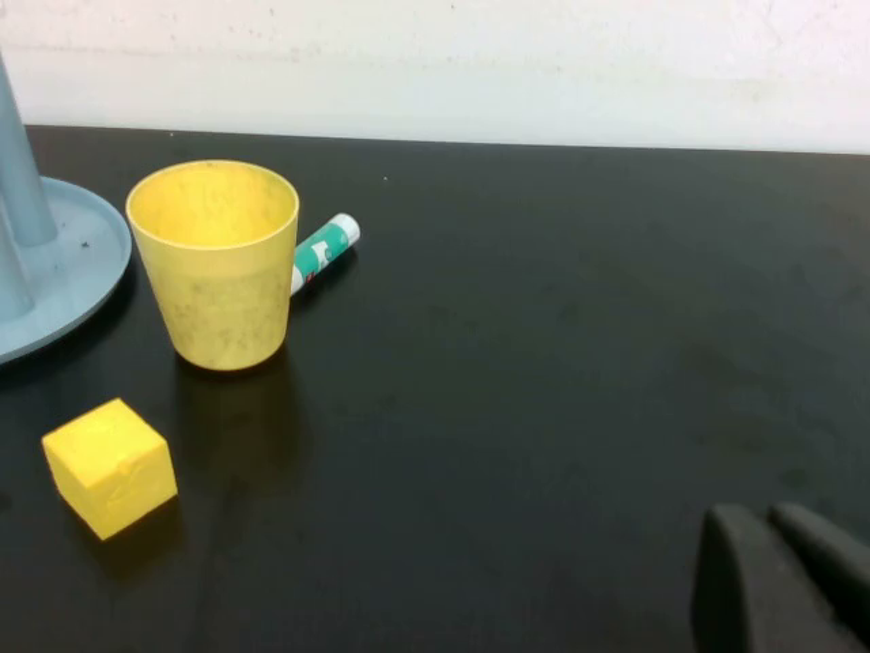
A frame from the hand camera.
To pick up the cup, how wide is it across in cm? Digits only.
6.5
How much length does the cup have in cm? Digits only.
10.2
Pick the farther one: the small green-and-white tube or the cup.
small green-and-white tube
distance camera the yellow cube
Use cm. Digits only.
31.5
